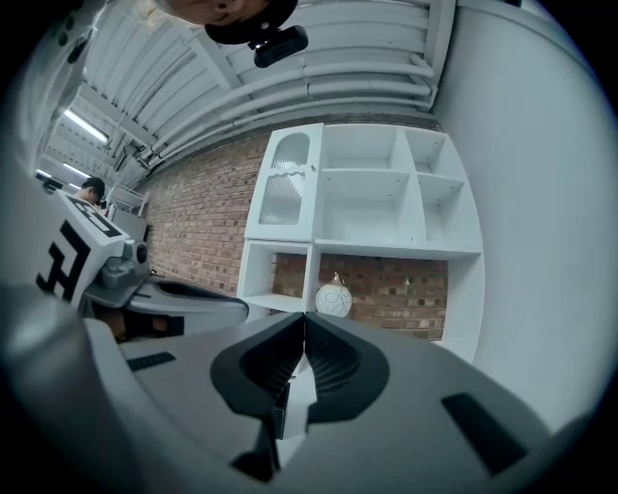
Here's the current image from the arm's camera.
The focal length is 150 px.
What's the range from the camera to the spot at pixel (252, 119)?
1143 mm, roughly.
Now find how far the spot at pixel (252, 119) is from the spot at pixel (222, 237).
Somewhere around 1202 mm.
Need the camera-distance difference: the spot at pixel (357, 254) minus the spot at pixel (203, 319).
Around 591 mm, I think.
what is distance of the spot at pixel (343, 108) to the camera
About 1037 mm from the camera.
